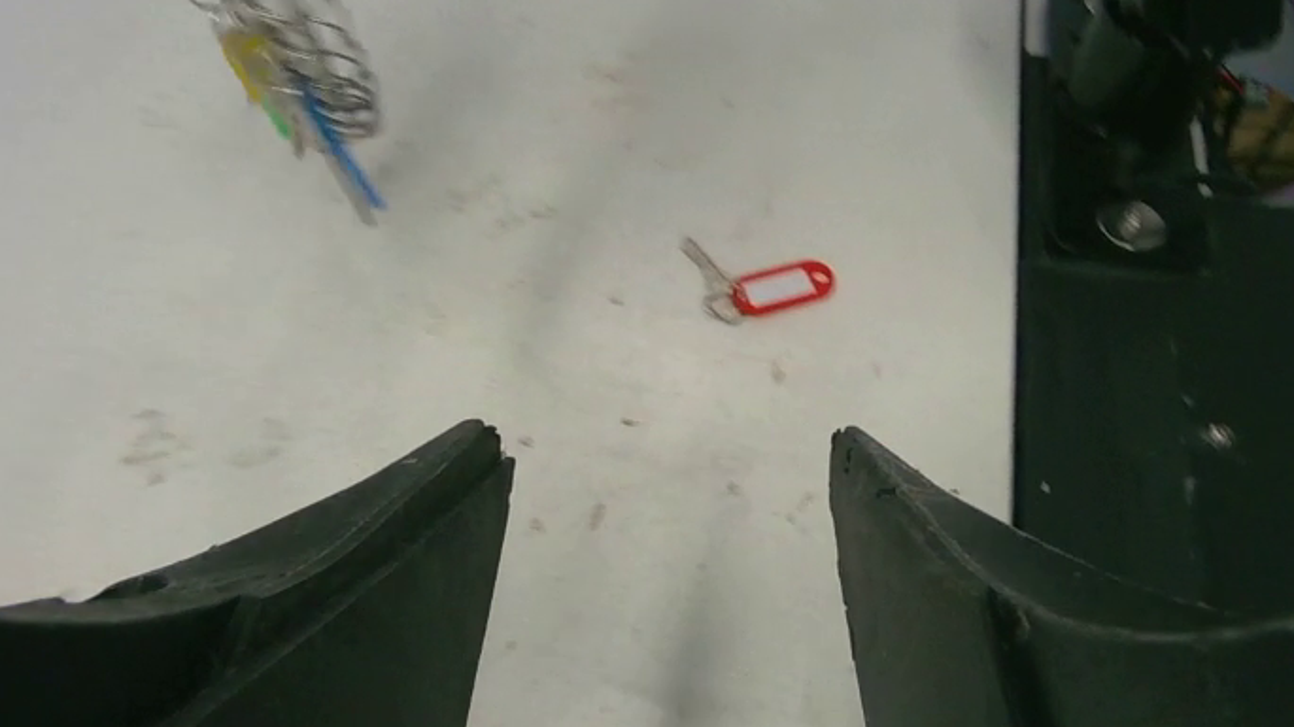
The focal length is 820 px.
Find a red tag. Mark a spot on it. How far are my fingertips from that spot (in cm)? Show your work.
Where the fingertips would meet: at (662, 439), depth: about 14.9 cm
Red tag: at (781, 287), depth: about 37.0 cm
Forward = object depth - fingertip depth = 37.0 - 14.9 = 22.1 cm
Right of the fingertips: about 4.6 cm
Down from the fingertips: about -4.3 cm
Distance = sqrt(forward^2 + right^2 + down^2) = sqrt(22.1^2 + 4.6^2 + (-4.3)^2) = 23.0 cm
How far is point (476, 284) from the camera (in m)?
0.381
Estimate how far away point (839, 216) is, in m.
0.395
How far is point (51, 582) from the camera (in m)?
0.312
